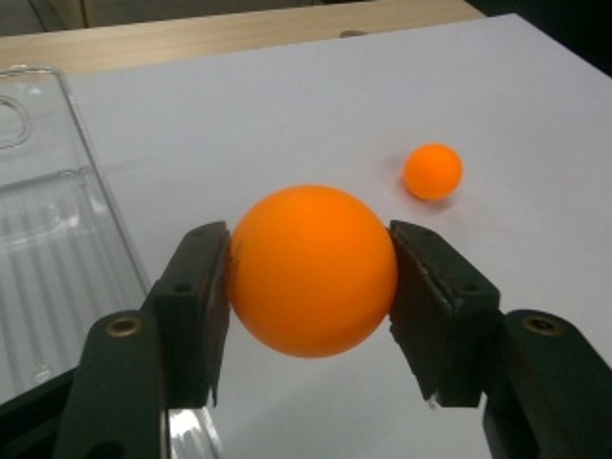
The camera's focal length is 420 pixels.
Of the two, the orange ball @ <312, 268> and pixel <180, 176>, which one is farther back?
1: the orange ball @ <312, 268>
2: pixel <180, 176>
2
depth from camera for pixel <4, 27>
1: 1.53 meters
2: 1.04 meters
2
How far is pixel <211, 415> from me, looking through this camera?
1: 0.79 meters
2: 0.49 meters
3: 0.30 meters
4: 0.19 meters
4
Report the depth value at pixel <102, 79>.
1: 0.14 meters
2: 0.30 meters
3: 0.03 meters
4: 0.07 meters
2
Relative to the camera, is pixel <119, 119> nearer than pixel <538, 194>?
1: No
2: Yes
2
